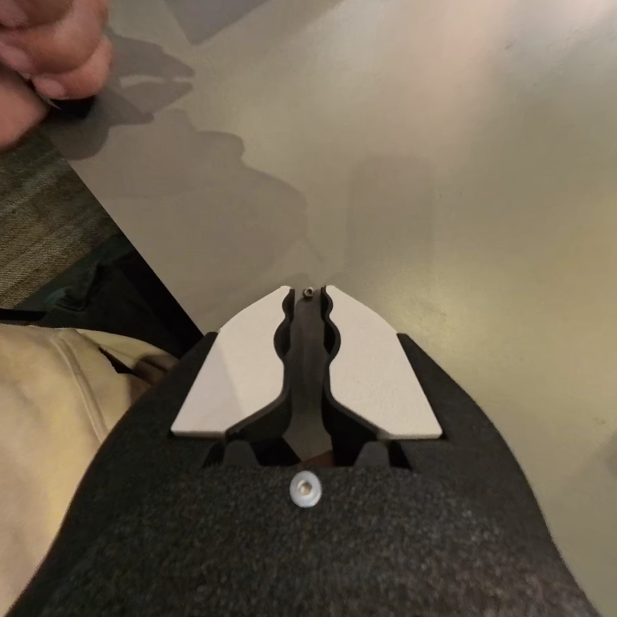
- From the camera, how far is point (69,302) in centimetres? Digits only.
= 32.0
- How far is point (24,299) from where the picture was taken in centimetres? Digits only.
= 88.6
- depth from camera for point (212,82)
In centimetres, please. Digits only.
= 16.5
- I'd like the distance from the camera to point (505,125). In centimetres, please. Digits only.
= 16.2
